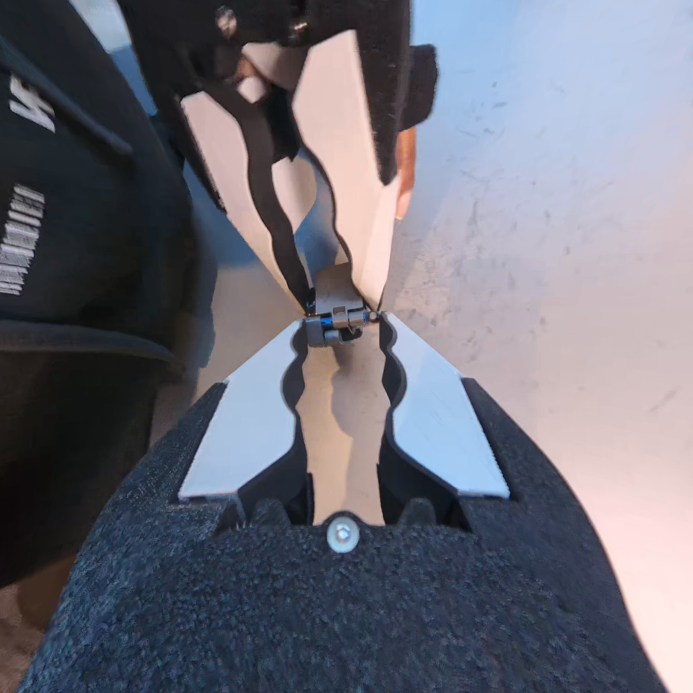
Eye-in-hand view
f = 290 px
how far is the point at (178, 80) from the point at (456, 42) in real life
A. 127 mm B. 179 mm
B. 179 mm
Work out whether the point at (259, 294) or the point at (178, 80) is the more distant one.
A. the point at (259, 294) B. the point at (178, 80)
A. the point at (259, 294)
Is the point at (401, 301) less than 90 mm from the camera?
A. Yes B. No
B. No
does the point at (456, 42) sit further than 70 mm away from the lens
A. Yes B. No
A. Yes
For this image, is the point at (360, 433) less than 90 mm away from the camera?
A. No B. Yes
A. No
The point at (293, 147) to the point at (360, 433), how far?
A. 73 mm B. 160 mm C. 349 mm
B. 160 mm
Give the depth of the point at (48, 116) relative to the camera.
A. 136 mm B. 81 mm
A. 136 mm
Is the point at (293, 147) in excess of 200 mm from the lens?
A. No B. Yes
A. No
